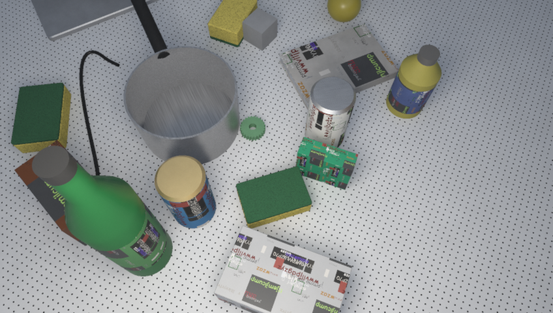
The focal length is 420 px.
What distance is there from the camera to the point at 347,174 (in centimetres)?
61.4

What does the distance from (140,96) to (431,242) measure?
1.676 ft

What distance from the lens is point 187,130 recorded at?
0.706 metres

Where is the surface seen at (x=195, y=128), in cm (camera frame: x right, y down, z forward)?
(-13.6, -4.7, 70.7)

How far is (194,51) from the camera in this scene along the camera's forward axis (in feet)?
2.212

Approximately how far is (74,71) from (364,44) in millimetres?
532

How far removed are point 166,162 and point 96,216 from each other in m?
0.148

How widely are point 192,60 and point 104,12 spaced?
0.254 metres

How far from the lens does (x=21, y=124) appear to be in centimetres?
67.2

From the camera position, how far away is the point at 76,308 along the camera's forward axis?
1.909 ft

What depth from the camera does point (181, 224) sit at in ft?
2.053

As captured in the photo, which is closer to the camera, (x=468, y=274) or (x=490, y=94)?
(x=468, y=274)

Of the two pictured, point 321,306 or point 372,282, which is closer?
point 321,306

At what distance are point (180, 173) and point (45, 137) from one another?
0.896 feet

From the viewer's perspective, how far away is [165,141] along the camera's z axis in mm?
602

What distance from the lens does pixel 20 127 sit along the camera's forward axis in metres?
0.670

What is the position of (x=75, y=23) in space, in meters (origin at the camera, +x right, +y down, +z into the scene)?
(-0.383, -0.254, 0.798)

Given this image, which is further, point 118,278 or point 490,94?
point 490,94

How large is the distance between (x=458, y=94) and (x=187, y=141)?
19.03 inches

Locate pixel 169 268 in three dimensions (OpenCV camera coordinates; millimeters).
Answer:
(-154, 162, 608)

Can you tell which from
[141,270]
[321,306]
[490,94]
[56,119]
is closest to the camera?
[321,306]

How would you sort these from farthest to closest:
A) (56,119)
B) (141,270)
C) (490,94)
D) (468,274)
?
(490,94)
(56,119)
(468,274)
(141,270)

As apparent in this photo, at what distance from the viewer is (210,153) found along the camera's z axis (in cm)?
66.2
